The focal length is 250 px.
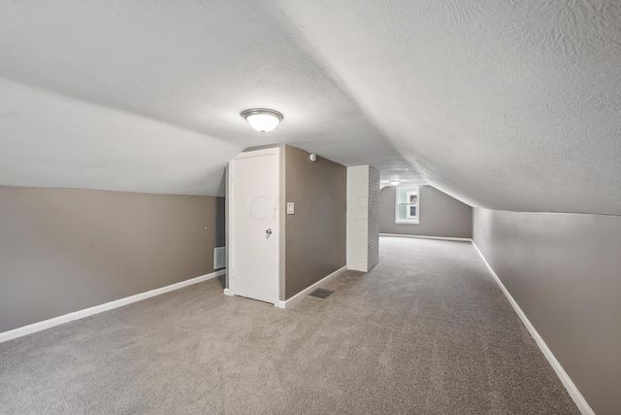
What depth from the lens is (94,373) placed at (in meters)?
1.83

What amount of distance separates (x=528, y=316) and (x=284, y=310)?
8.38ft

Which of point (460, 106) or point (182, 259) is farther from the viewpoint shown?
point (182, 259)

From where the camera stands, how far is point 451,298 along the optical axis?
3336 mm

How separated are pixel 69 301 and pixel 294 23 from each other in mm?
3469

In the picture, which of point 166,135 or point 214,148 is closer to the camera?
point 166,135

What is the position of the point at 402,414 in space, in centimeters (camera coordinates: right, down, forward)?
(55, 124, 150)

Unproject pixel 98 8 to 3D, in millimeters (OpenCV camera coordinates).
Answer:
(-814, -764, 963)

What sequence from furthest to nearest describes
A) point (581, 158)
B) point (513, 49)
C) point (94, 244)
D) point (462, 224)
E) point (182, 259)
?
point (462, 224) > point (182, 259) > point (94, 244) > point (581, 158) > point (513, 49)

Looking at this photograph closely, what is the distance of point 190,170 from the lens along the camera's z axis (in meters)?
3.27

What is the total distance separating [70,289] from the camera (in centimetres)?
269

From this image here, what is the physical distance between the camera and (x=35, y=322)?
96.1 inches

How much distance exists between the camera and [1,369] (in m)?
1.86

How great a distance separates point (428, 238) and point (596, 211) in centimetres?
806

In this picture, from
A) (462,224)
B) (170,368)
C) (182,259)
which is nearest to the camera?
(170,368)

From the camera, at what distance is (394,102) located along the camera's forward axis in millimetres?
1440

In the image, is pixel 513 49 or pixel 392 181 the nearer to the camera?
pixel 513 49

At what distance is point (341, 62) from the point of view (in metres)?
1.26

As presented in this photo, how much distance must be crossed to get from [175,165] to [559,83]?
3297 millimetres

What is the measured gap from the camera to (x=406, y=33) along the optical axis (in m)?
0.78

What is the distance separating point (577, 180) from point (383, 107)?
1040 mm

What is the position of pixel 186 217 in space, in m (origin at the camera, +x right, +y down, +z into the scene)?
(-1.91, 0.15, 3.87)

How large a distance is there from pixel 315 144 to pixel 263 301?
2.11 metres
